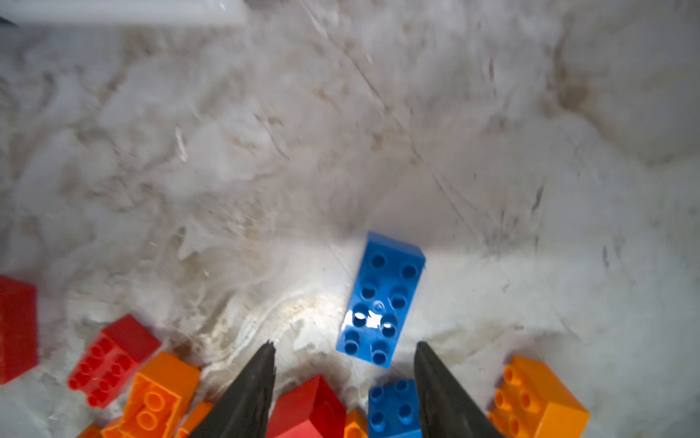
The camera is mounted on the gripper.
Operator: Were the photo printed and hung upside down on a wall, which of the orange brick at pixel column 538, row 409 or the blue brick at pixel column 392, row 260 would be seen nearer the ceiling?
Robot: The orange brick.
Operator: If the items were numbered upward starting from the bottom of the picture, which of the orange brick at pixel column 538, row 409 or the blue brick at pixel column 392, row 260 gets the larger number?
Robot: The blue brick.
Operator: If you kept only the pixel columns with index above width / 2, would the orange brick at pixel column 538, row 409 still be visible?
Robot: Yes.
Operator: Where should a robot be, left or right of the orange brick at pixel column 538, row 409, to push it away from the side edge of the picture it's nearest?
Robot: Right.
